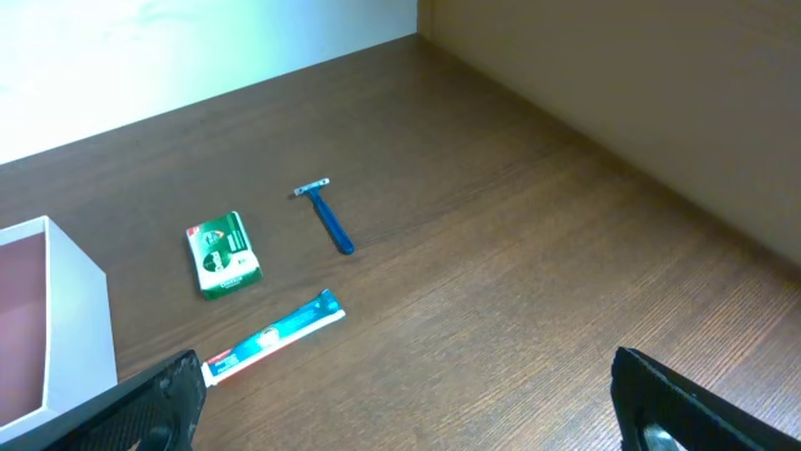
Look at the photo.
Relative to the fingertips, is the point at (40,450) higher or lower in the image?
lower
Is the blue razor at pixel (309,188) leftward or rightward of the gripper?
left
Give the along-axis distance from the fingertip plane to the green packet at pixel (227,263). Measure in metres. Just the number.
0.277
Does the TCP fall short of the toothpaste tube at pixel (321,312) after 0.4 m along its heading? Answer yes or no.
no
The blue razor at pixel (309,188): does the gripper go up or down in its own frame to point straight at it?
down
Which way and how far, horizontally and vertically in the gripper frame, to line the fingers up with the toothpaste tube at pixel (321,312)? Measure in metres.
0.073 left, 0.164 down
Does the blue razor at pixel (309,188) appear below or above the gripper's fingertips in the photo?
above
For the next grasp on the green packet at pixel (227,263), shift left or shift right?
left
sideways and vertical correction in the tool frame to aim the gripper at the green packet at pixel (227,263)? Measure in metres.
0.170 left, 0.131 down
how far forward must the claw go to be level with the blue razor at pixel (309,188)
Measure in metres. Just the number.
0.399
